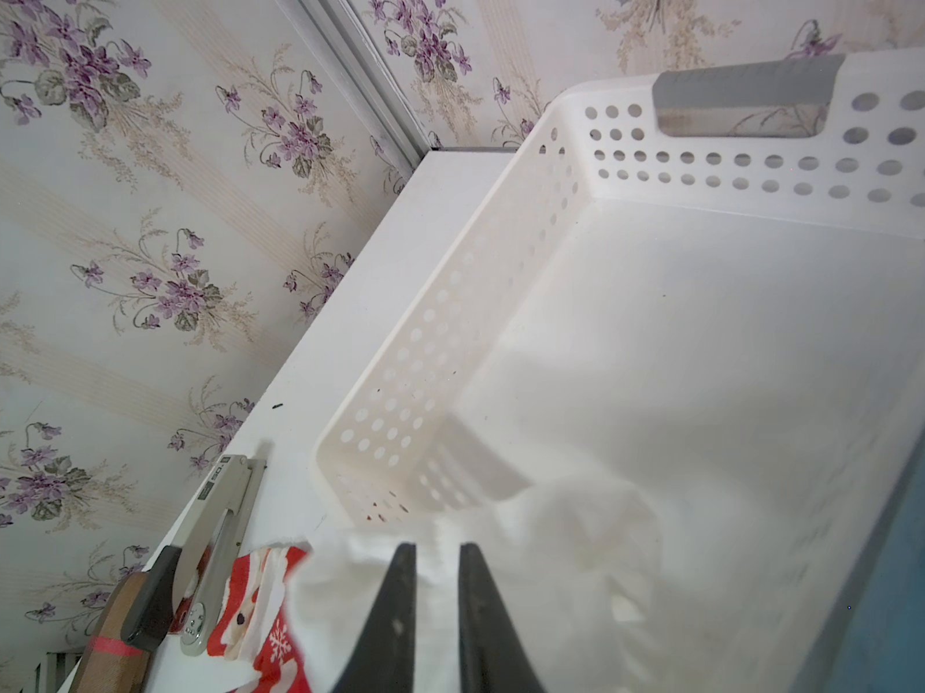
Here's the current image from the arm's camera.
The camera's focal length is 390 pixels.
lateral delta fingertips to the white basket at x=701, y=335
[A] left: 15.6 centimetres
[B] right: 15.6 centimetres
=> B
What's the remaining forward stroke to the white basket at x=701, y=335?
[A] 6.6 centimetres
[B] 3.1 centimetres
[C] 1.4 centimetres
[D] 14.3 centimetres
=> D
